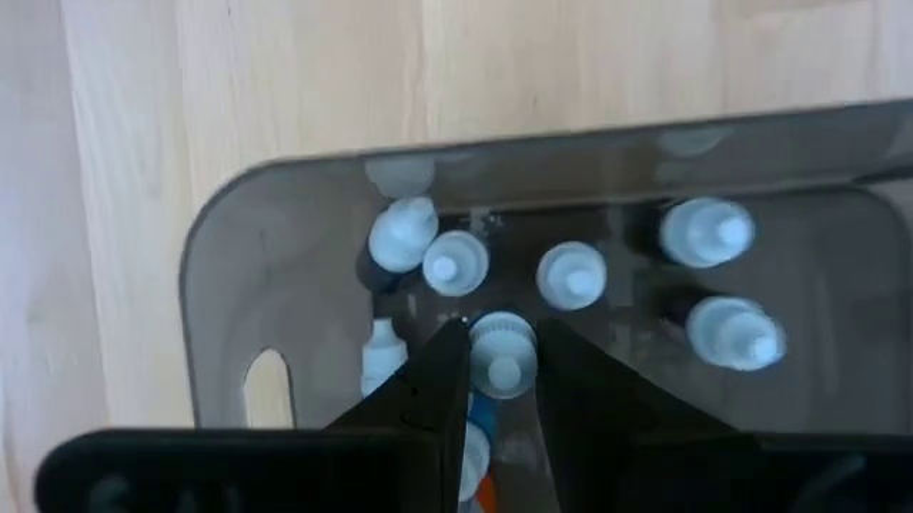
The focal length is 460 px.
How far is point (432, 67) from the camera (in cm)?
16.3
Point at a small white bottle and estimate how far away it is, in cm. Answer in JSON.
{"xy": [572, 264], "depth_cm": 11.5}
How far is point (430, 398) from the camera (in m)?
0.07
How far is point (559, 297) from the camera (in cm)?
11.7
